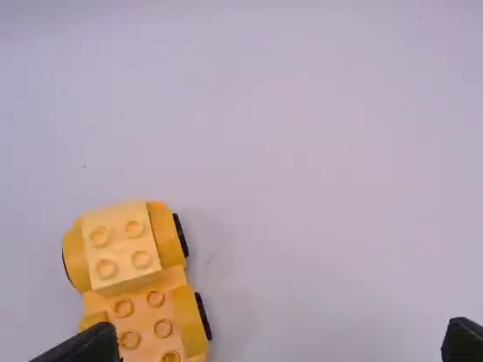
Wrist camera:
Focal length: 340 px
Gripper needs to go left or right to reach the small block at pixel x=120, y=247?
Left.

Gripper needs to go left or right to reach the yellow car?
Left.

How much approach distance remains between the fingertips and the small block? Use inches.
2.8 inches.

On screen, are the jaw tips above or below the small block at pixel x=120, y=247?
Below.

